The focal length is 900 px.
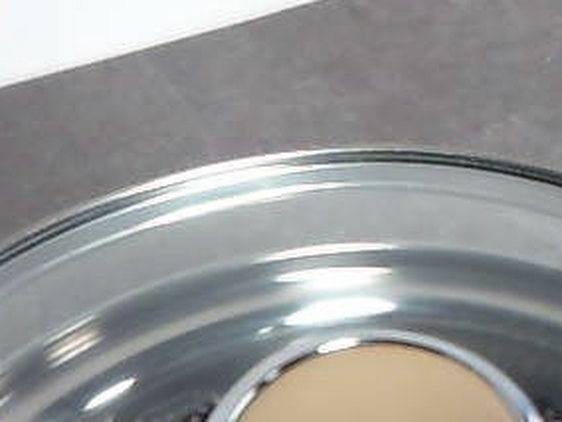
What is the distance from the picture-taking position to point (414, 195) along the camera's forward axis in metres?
0.20

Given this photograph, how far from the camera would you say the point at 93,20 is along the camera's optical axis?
0.59 meters

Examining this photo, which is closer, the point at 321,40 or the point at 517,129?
the point at 517,129

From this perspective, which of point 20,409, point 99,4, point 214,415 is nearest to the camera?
point 214,415

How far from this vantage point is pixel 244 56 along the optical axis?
0.61 meters

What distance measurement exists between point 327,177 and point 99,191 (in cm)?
31.4

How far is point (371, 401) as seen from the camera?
10.3 cm

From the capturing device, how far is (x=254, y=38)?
0.62 m

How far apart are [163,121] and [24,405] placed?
1.273 feet

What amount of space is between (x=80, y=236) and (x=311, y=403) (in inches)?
3.97

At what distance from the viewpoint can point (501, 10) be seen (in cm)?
64.4

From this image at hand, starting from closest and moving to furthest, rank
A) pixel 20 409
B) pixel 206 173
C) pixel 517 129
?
pixel 20 409, pixel 206 173, pixel 517 129

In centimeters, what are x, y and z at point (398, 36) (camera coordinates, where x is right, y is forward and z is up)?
(8.1, 62.1, 12.0)

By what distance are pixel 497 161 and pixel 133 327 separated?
0.09 meters

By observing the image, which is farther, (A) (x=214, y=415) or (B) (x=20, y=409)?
(B) (x=20, y=409)

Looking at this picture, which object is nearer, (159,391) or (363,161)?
(159,391)

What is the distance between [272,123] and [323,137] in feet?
0.11

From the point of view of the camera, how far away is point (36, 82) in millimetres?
589

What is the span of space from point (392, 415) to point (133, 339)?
0.297 feet

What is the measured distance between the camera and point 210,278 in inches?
7.39

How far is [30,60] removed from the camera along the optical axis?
589 millimetres

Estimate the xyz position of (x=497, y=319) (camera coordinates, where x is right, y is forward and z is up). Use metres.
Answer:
(0.043, 0.177, -0.022)

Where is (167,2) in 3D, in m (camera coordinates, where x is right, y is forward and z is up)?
(-0.074, 0.611, 0.137)
